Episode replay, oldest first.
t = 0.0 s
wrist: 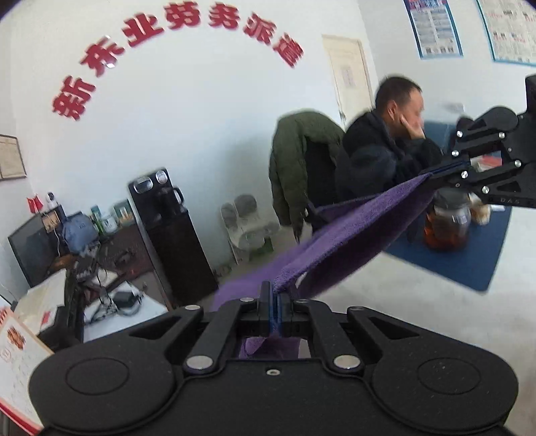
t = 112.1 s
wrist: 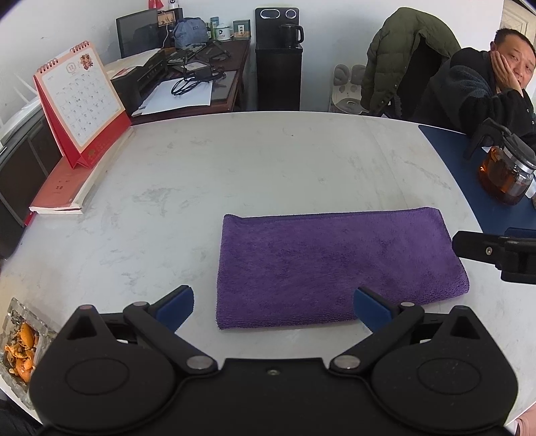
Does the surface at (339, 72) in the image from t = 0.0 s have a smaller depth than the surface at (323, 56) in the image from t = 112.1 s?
Nope

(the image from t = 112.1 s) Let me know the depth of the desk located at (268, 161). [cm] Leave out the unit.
43.5

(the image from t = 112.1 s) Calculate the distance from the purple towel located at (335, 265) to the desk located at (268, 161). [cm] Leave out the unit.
22.9

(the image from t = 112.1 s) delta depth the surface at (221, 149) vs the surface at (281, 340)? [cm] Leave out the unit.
20.7

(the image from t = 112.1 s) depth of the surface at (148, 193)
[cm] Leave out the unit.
39.5

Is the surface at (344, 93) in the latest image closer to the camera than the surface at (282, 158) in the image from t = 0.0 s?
Nope

